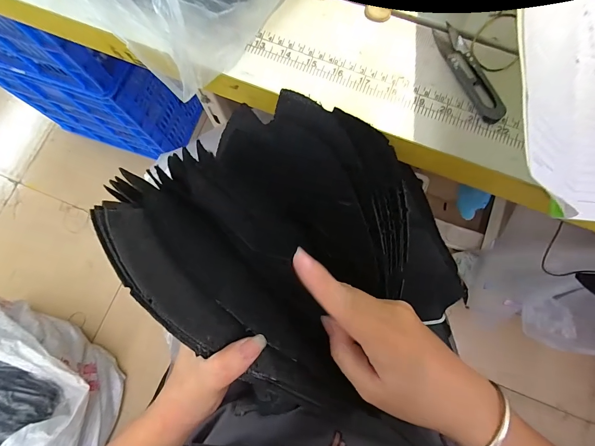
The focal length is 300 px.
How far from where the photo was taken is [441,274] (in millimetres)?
322

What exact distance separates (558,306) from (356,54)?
2.149 ft

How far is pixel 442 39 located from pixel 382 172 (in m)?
0.145

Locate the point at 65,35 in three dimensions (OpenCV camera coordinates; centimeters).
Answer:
(-43.0, -34.9, 56.4)

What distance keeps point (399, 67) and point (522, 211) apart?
0.646 meters

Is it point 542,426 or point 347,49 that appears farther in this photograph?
point 542,426

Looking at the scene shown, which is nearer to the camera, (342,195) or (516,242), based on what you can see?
(342,195)

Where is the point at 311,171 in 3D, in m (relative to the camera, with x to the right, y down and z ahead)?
(0.011, -0.042, 0.246)

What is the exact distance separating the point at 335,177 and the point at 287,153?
0.044 metres

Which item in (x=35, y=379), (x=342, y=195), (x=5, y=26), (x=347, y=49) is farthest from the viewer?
(x=35, y=379)

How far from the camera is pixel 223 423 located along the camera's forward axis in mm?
323

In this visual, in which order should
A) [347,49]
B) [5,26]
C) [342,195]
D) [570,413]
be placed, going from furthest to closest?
[570,413]
[5,26]
[347,49]
[342,195]

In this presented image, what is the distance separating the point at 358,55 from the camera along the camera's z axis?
0.277 m

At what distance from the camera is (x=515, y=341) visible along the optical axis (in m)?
0.866

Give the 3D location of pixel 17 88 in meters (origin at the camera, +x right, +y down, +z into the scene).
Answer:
(-0.766, -0.367, 0.831)

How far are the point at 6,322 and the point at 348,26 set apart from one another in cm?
97.3

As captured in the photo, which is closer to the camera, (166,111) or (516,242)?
(516,242)

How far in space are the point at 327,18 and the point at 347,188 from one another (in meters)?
0.169

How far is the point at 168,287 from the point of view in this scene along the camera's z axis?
0.586ft

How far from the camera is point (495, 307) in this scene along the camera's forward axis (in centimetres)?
79.2

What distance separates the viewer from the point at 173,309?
0.181 metres

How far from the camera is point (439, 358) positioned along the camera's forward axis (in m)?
0.185

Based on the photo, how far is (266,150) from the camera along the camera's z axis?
0.830ft
